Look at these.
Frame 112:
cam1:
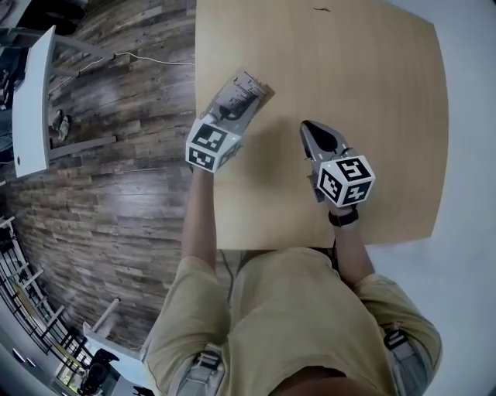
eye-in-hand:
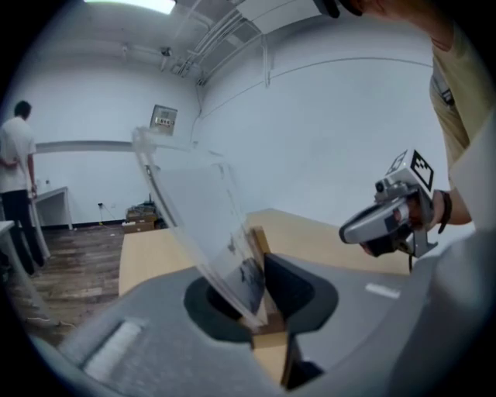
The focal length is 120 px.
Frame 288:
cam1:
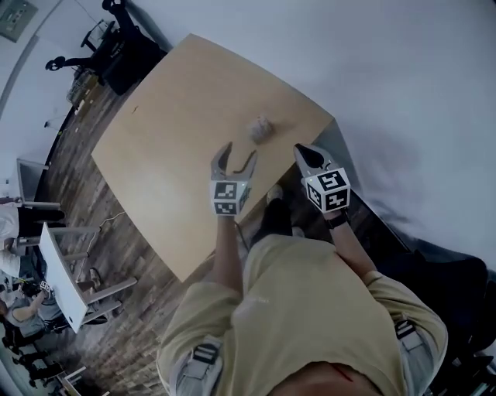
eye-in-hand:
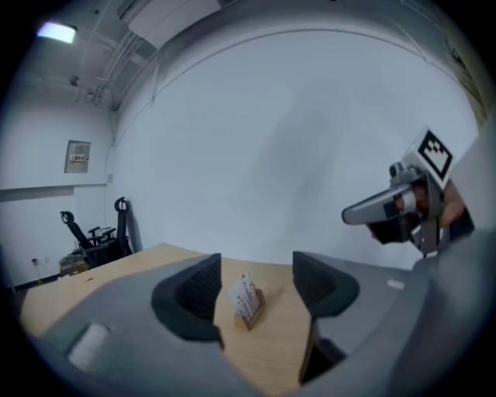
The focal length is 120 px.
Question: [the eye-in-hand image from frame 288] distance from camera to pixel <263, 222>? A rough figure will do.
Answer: Roughly 473 mm from the viewpoint.

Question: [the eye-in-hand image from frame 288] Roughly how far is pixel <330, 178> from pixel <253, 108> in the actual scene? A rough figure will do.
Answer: I'd say 441 mm.

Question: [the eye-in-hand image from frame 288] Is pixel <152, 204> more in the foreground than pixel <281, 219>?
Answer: no

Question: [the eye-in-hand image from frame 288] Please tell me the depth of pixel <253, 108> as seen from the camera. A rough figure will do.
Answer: Around 456 mm.

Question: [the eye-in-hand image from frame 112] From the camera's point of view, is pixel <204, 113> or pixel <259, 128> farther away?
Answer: Pixel <204, 113> is further.

